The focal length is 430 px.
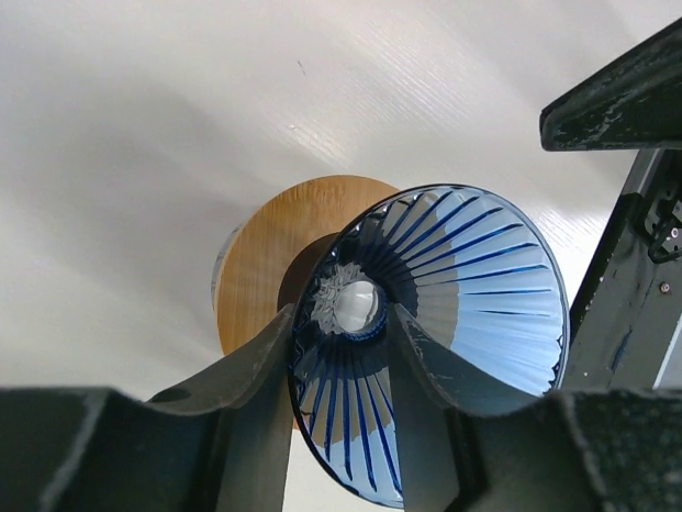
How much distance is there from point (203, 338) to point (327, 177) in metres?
0.143

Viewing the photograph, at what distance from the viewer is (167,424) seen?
45 mm

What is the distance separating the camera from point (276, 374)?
0.321ft

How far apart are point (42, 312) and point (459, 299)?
230 millimetres

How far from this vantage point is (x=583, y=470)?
3.2 cm

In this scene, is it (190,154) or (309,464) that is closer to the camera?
(190,154)

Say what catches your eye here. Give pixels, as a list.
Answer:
- flat brown wooden ring [252, 269]

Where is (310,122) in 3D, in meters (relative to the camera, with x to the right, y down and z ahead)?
(-0.021, -0.093, 0.301)

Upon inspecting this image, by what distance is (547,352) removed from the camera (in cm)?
14.9

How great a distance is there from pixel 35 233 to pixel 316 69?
0.669 ft

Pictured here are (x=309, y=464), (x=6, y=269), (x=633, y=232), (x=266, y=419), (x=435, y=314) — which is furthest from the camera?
(x=633, y=232)

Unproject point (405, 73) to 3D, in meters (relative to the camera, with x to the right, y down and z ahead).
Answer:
(0.049, -0.139, 0.327)

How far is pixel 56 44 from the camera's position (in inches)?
9.73

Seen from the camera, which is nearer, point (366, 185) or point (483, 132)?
point (366, 185)

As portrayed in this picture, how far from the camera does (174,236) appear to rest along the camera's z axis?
26.9 cm

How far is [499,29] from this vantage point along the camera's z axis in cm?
35.8

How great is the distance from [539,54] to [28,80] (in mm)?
383

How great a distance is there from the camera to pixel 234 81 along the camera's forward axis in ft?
0.926
